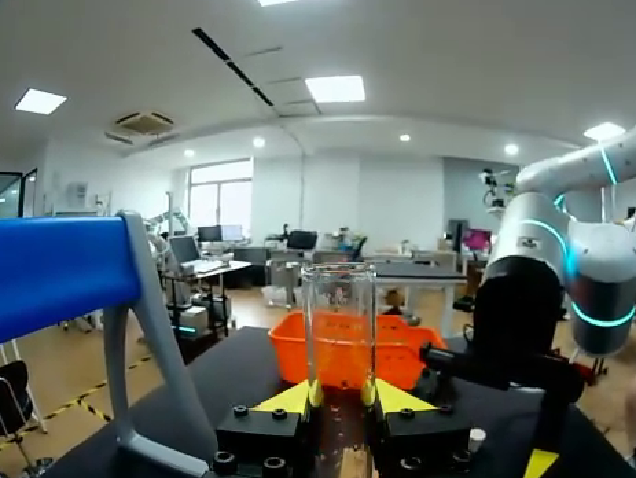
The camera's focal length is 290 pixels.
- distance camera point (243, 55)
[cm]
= 224.4
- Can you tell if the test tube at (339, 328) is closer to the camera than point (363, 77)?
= yes
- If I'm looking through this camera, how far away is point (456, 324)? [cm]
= 293.3
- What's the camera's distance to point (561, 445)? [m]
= 0.199
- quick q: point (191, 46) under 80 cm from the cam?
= no
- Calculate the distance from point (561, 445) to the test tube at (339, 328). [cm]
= 39.6
